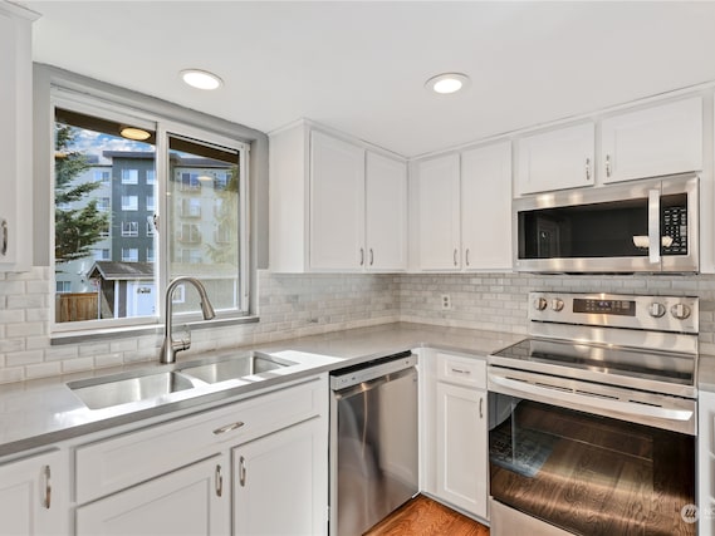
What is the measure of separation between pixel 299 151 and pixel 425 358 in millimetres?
1383

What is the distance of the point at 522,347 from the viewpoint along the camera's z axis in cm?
209

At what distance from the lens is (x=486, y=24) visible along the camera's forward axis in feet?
4.11

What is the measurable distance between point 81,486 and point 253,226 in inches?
59.1

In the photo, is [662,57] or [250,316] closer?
[662,57]

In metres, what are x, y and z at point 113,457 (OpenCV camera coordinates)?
(-0.73, 0.57, 1.18)

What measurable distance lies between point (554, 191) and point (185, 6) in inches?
73.1

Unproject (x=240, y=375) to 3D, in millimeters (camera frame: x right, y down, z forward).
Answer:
(-612, 570, 2035)

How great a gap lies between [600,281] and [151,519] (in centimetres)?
235

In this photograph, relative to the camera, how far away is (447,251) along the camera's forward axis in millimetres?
2529

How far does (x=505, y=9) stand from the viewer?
46.6 inches

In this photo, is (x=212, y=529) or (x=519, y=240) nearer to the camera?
(x=212, y=529)

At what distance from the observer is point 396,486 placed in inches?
81.2

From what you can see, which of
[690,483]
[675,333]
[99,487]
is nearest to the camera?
[99,487]

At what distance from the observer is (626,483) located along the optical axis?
149 cm

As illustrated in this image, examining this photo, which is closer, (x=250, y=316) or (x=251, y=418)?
(x=251, y=418)

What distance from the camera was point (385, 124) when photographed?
84.8 inches

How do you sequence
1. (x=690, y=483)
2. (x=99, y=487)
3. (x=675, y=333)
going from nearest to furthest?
(x=99, y=487), (x=690, y=483), (x=675, y=333)

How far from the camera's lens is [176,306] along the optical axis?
2073 mm

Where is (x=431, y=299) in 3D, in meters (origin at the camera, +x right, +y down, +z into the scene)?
(0.59, 0.25, 2.98)

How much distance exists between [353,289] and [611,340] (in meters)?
1.67

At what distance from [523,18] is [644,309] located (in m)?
1.57

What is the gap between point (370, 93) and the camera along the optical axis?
5.82 ft
